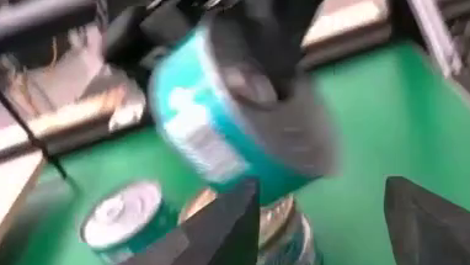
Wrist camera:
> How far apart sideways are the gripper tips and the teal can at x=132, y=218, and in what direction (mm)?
157 mm to the left
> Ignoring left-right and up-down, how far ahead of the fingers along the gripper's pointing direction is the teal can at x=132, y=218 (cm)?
22.3 cm
